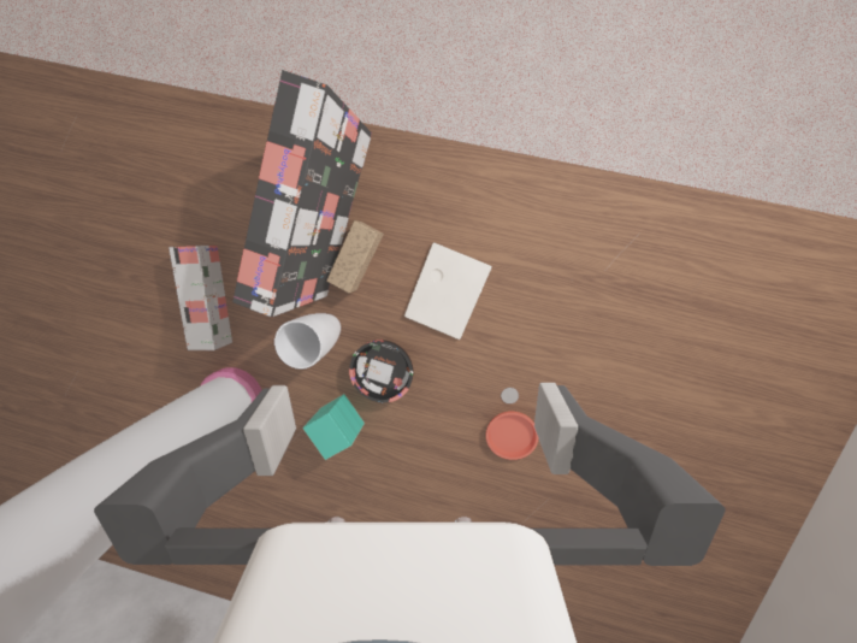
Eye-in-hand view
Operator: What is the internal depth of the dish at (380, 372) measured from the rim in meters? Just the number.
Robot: 0.020
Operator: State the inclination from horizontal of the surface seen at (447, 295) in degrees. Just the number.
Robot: 0
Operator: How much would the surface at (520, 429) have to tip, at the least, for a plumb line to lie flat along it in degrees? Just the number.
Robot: 90
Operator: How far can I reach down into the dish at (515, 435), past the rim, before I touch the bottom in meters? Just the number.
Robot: 0.009
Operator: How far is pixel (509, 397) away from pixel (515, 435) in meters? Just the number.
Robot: 0.053
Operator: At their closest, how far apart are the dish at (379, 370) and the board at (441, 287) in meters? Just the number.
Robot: 0.037
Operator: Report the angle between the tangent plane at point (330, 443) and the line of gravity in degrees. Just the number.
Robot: 90
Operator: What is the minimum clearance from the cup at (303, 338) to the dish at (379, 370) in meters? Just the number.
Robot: 0.028
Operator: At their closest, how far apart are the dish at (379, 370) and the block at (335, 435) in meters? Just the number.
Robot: 0.031
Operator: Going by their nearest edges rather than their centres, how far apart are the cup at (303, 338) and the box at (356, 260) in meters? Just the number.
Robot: 0.040
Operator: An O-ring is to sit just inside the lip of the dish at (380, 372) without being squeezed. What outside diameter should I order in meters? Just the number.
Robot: 0.076
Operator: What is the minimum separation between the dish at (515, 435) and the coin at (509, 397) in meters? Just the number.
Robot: 0.010
